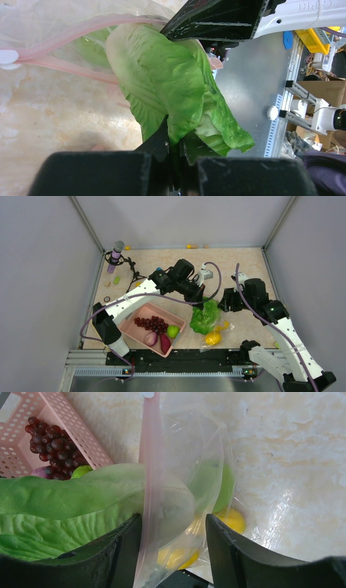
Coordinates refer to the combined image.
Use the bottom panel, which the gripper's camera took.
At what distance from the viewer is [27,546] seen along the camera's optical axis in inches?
4.47

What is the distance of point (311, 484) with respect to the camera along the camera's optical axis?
28.6 centimetres

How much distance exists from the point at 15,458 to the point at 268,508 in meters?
0.57

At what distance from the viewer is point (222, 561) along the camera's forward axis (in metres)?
0.10

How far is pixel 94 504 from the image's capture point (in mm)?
118

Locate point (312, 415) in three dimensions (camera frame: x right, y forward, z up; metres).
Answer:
(0.209, 0.280, 0.112)

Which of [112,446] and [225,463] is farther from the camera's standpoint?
[112,446]

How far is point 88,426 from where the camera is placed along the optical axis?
42.1 cm

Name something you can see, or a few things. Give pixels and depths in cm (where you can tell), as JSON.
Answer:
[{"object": "zipper", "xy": [150, 449]}, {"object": "bag", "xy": [199, 449], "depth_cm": 34.1}]

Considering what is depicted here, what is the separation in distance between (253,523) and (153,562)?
0.22 meters

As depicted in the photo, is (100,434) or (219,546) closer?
(219,546)

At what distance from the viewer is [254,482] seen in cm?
31.4

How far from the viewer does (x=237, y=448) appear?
0.32 m

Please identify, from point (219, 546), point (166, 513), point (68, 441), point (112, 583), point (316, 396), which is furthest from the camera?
point (68, 441)

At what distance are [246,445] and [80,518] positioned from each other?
0.28m

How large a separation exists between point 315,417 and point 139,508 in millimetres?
301

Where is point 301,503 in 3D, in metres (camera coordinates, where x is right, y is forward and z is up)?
(0.200, 0.293, -0.022)

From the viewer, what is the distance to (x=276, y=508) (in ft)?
1.00
